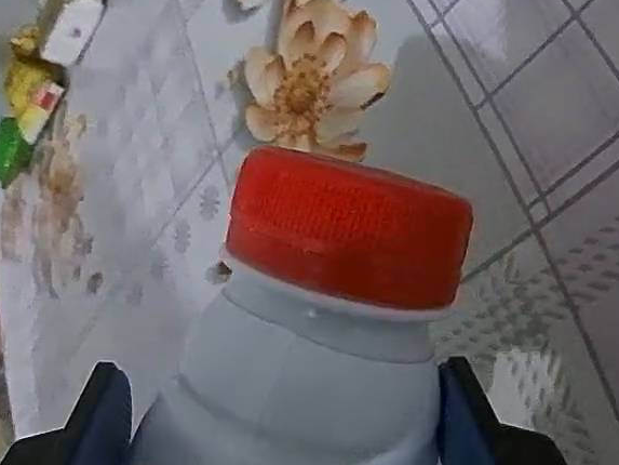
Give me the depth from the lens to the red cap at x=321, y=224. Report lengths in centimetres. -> 9.9 centimetres
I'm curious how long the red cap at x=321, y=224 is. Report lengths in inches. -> 1.5 inches
